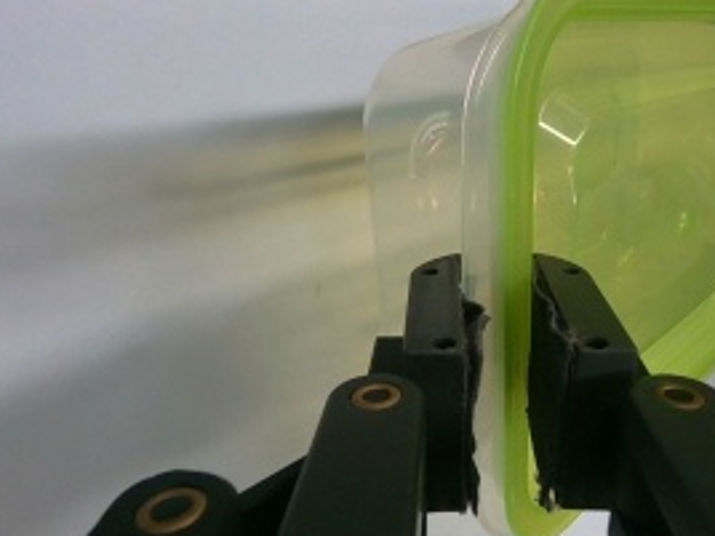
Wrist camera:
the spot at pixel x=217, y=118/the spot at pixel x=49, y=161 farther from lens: The spot at pixel x=217, y=118
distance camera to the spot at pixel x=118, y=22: 0.174 meters
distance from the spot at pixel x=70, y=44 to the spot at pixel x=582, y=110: 0.137 meters
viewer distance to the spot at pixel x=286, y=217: 0.174 meters
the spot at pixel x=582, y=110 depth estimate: 0.154 meters
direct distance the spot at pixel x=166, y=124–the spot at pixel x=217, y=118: 0.015 meters
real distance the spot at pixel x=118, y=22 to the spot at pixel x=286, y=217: 0.070 meters
